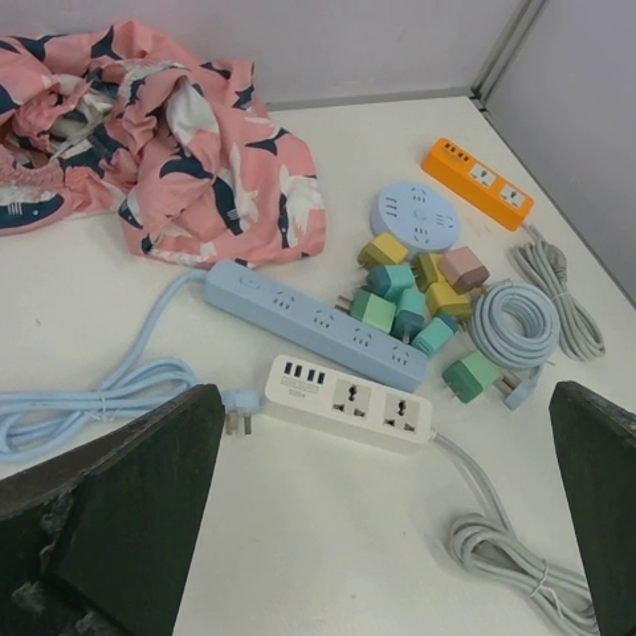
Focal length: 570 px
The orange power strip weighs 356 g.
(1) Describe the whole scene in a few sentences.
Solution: Several power strips in blue, white and orange lie on a white table with their cords bundled, next to a cluster of small colourful plug adapters. A crumpled pink cloth with a shark pattern sits at the upper left. Two dark gripper fingers reach in from the lower corners.
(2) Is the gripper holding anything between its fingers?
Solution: No, the gripper isn't holding anything.
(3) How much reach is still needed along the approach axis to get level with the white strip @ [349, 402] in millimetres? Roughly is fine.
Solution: about 194 millimeters
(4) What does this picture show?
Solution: It shows a white table with power strips, small colourful plugs and a crumpled pink patterned cloth, seen between two dark gripper fingers.
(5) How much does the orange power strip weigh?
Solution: The orange power strip weighs 356 g.
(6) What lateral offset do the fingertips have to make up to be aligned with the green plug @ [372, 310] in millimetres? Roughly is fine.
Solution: 17 millimeters to the left
